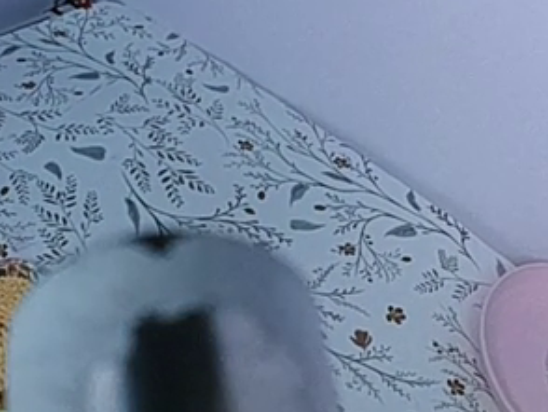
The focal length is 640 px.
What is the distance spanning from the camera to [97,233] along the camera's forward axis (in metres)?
0.471

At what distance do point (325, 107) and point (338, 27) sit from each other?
8.7 cm

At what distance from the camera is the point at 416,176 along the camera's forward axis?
599mm

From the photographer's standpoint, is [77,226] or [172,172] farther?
[172,172]

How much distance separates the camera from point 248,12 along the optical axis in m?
0.632

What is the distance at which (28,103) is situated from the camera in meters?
0.563

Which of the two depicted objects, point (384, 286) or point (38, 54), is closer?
point (384, 286)

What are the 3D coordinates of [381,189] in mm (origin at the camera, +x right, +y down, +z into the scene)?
(100, -15, 587)

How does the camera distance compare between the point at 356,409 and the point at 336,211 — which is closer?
the point at 356,409

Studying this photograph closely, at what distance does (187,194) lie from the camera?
0.525m

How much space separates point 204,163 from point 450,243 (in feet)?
0.756

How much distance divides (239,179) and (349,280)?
5.21 inches

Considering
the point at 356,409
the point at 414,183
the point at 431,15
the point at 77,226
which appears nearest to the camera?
the point at 356,409

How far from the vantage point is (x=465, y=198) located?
0.577 meters

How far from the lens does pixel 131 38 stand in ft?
2.240

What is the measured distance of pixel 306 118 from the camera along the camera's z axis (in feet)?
2.098

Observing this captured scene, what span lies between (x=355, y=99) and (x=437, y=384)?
0.284m

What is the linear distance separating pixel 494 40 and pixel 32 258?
15.80 inches

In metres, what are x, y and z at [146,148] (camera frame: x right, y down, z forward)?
(-0.113, -0.051, 0.555)

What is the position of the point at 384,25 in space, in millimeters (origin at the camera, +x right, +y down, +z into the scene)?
(101, -159, 547)

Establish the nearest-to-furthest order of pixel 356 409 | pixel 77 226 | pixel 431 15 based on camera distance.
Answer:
pixel 356 409
pixel 77 226
pixel 431 15

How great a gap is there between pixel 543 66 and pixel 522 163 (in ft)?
0.292

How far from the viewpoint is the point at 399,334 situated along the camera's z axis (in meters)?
0.470
